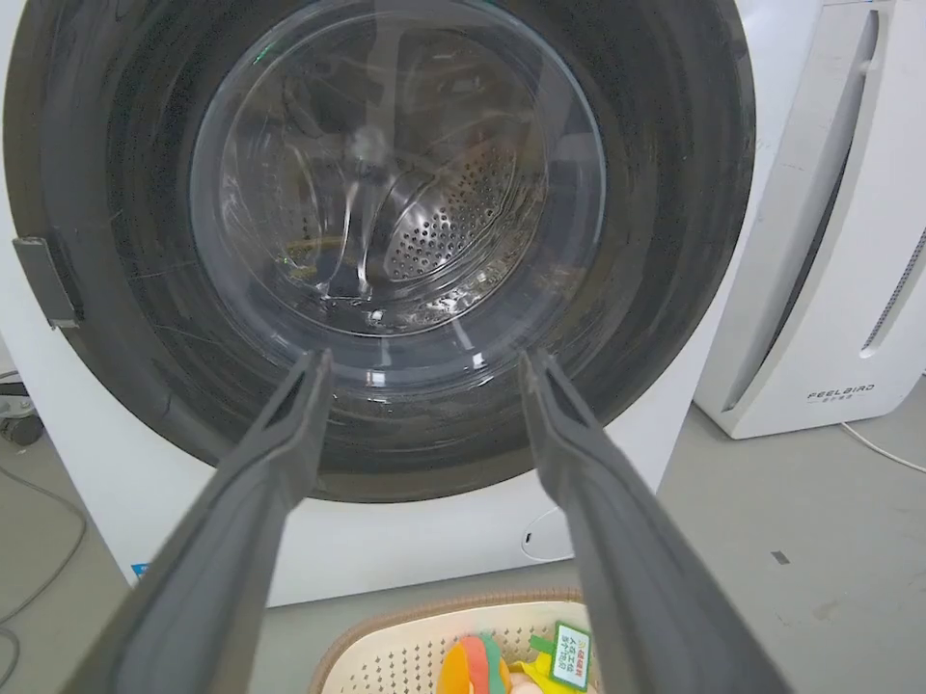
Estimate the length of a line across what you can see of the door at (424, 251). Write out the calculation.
Real size ≈ 48.9 cm
Edges: (17, 251), (732, 251)
Apparent size = 732 - 17 = 715 px
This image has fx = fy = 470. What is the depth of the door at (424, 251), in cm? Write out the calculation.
Depth = focal length · real size / apparent size = 470 · 48.9 / 715 = 32.1 cm
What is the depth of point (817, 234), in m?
0.649
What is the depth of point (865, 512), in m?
0.706
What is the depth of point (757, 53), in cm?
33.2
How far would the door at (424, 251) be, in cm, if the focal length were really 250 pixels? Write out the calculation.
Depth = focal length · real size / apparent size = 250 · 48.9 / 715 = 17.1 cm
